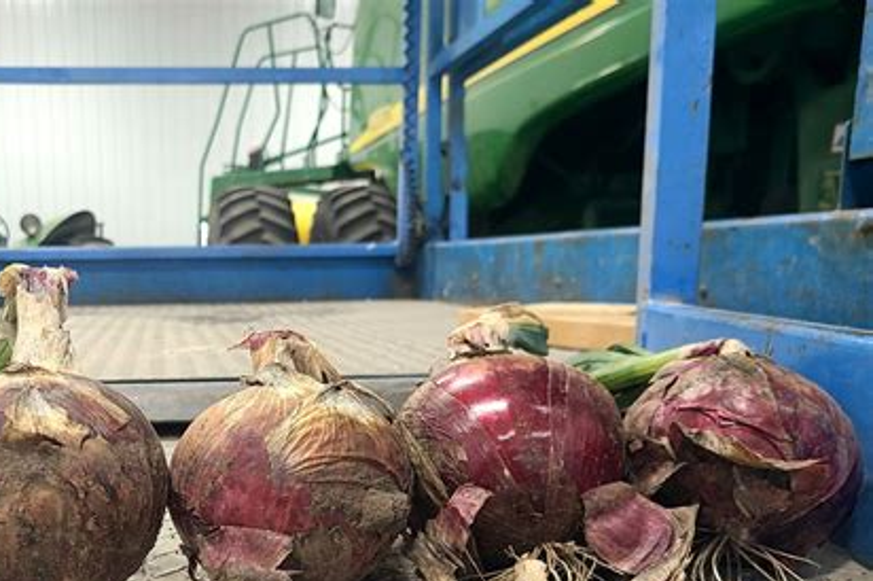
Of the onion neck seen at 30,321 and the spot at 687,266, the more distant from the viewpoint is the spot at 687,266.
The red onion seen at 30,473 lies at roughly 23.0 inches from the camera.
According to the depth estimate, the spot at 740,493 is 24.8 inches from the camera.
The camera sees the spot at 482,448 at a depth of 24.6 inches.
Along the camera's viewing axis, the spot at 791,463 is 24.5 inches out.
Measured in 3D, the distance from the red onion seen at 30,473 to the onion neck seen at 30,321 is 2.8 inches.
